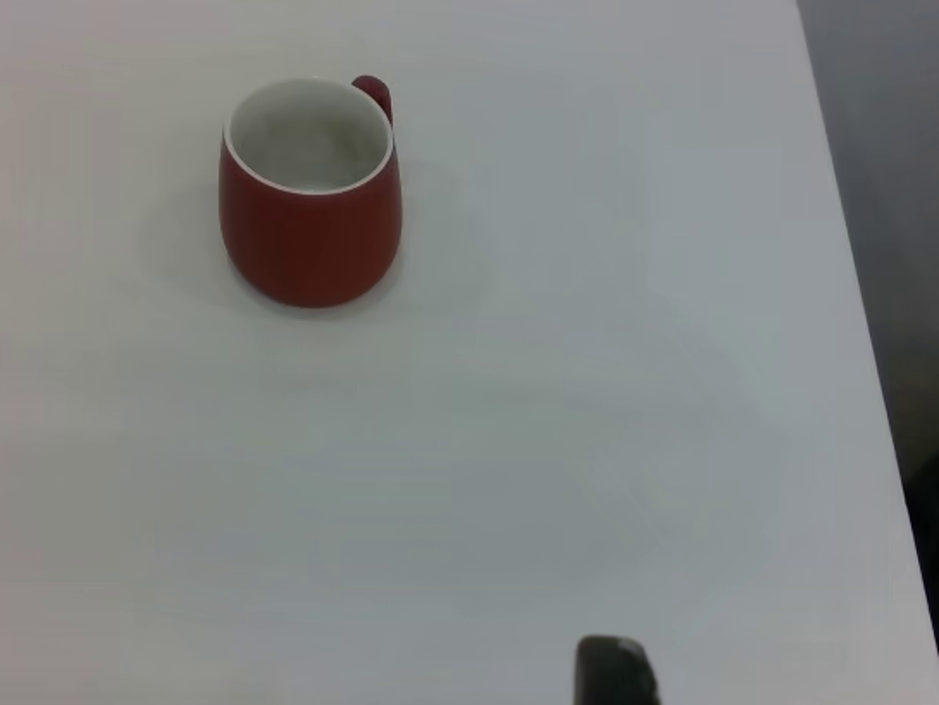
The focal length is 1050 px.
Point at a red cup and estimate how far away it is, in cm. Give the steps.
Pixel: (310, 200)
Opposite edges: (304, 79), (315, 308)
Apparent span = sqrt((315 - 304)^2 + (308 - 79)^2) = 229 px
True span: about 11.6 cm
Distance from the camera = focal length * true span / apparent span = 1050 * 11.6 / 229 = 53.2 cm
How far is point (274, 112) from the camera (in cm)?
54.7
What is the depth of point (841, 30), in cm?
78.2
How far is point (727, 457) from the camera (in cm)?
52.9
